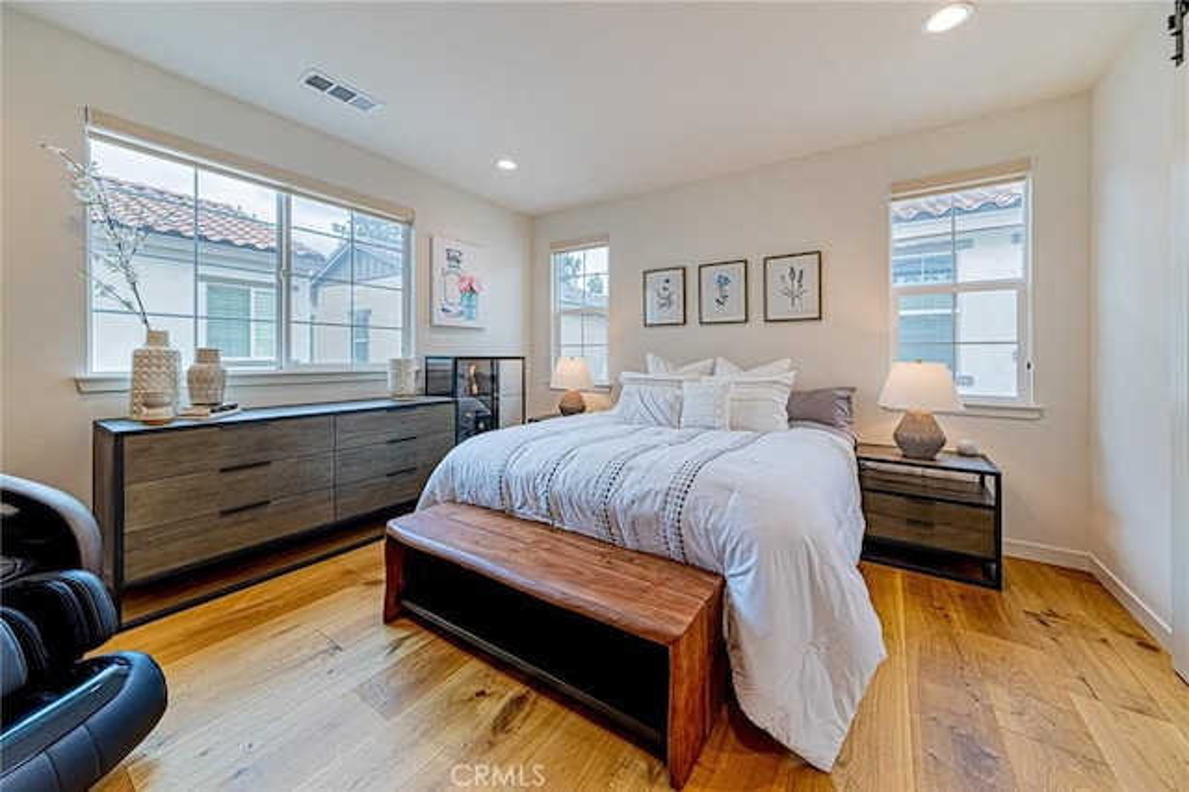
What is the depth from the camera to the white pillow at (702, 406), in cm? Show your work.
Edge pixels: (682, 406), (729, 406)
True span parallel to the image plane ≈ 29.2 cm
Apparent span = 729 - 682 = 47 px
Focal length ≈ 470 px
Depth = focal length * true span / apparent span = 470 * 29.2 / 47 = 292.0 cm
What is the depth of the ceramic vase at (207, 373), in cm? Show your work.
Edge pixels: (206, 346), (207, 406)
True span parallel to the image plane ≈ 30.8 cm
Apparent span = sqrt((207 - 206)^2 + (406 - 346)^2) = 60 px
Depth = focal length * true span / apparent span = 470 * 30.8 / 60 = 241.3 cm
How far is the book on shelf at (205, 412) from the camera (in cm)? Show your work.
Edge pixels: (179, 413), (241, 409)
True span parallel to the image plane ≈ 31.3 cm
Apparent span = sqrt((241 - 179)^2 + (413 - 409)^2) = 62 px
Depth = focal length * true span / apparent span = 470 * 31.3 / 62 = 237.3 cm
